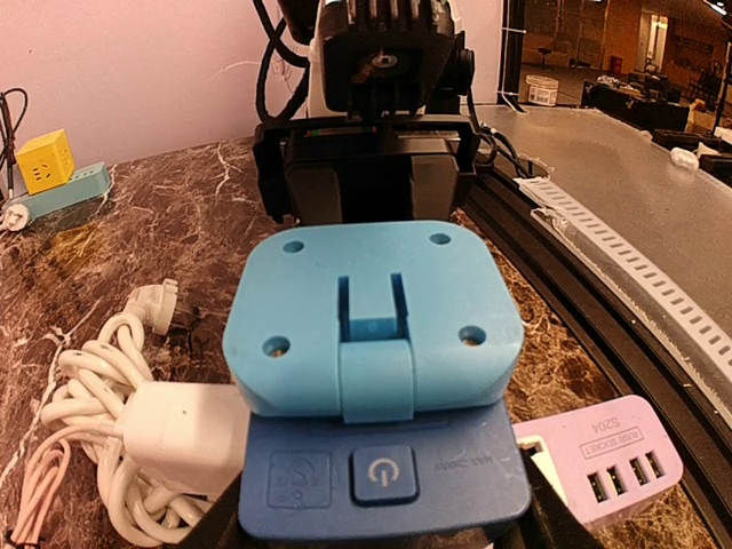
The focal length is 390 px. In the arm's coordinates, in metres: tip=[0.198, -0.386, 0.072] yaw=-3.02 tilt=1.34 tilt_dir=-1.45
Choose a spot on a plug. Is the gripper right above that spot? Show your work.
Plug: pixel (184, 429)
Where the gripper would land: (365, 484)
Offset right in the image: about -0.049 m
Offset up in the image: about 0.010 m
Image right, in the arm's axes = (cos(yaw), sin(yaw)) = (cos(-3.02), sin(-3.02)) = (-0.993, -0.121)
Image up, in the arm's axes = (-sin(yaw), cos(yaw)) = (0.121, -0.993)
Move = offset right * image right + offset up * image up = -0.049 * (-0.993, -0.121) + 0.010 * (0.121, -0.993) = (0.050, -0.004) m
New position = tip + move = (0.198, -0.386) + (0.050, -0.004) = (0.248, -0.390) m
Length of the move = sqrt(0.050^2 + (-0.004)^2) = 0.050 m
Lined up (within 0.02 m)? 0.050 >= 0.02, so no
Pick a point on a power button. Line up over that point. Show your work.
Power button: pixel (384, 477)
Where the gripper would land: (365, 484)
Offset right in the image: about 0.004 m
Offset up in the image: about -0.010 m
Image right, in the arm's axes = (cos(yaw), sin(yaw)) = (cos(-3.02), sin(-3.02)) = (-0.993, -0.121)
Image up, in the arm's axes = (-sin(yaw), cos(yaw)) = (0.121, -0.993)
Move = offset right * image right + offset up * image up = 0.004 * (-0.993, -0.121) + (-0.010) * (0.121, -0.993) = (-0.005, 0.009) m
New position = tip + move = (0.198, -0.386) + (-0.005, 0.009) = (0.193, -0.377) m
Length of the move = sqrt((-0.005)^2 + 0.009^2) = 0.010 m
Lined up already (within 0.02 m)? 0.010 < 0.02, so yes
